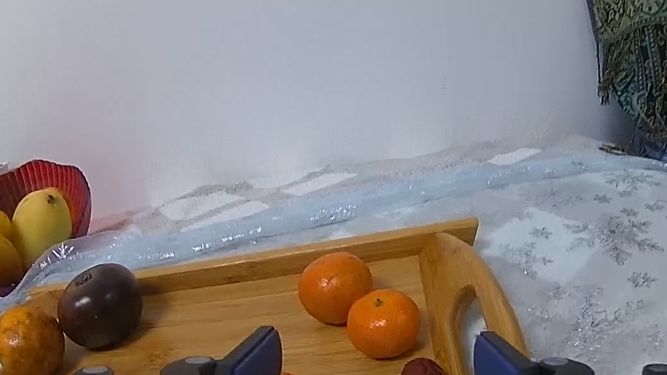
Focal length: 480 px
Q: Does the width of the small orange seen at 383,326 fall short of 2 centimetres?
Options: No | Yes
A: No
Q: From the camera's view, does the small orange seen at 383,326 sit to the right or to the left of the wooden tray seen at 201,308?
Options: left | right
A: right
